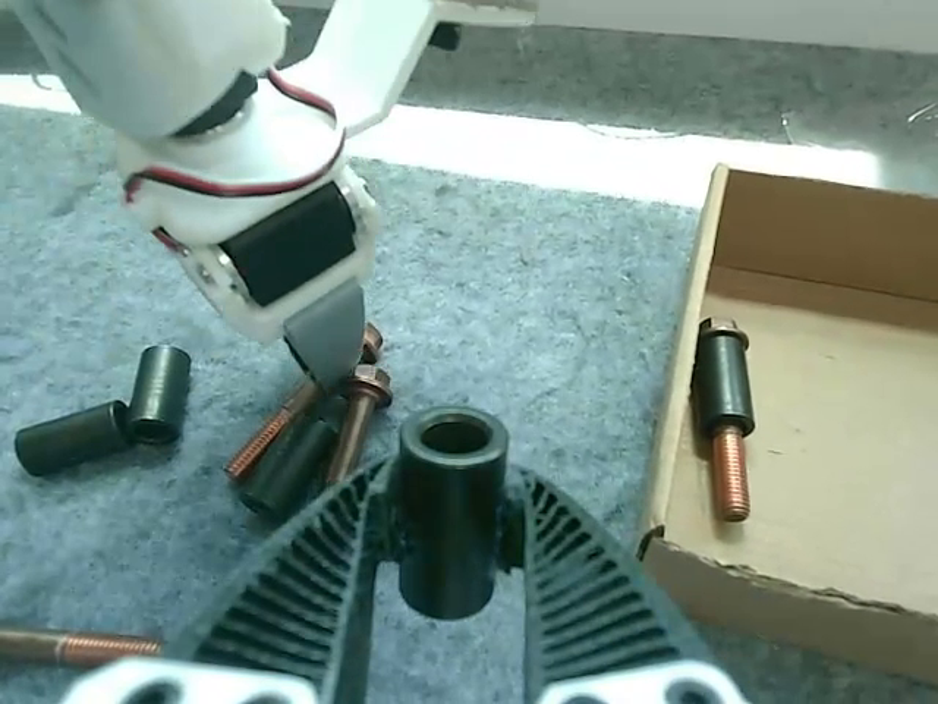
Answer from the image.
* **the sleeve span:** 3.9 cm
* **point-to-point distance the box at (676, 439)–the sleeve at (450, 527):** 8.5 cm
* **estimated width of the sleeve:** 1.8 cm
* **distant one of the box, the sleeve:** the box
